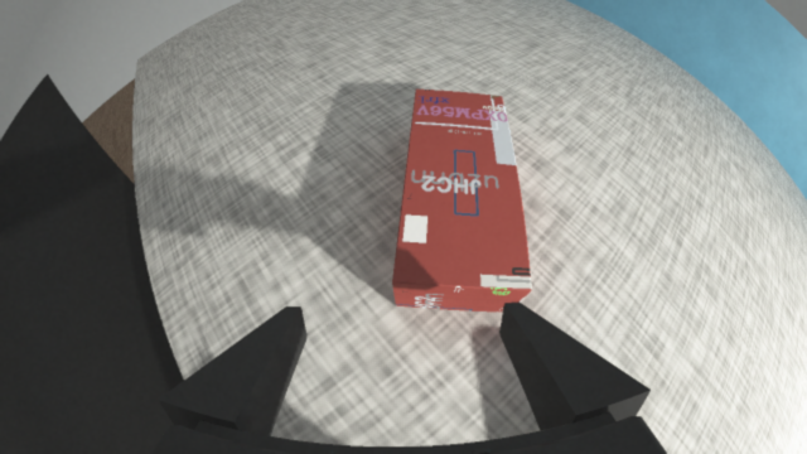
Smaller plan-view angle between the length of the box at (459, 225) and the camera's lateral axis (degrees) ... 85°
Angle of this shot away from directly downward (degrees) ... 30°
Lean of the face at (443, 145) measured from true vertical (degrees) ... 90°
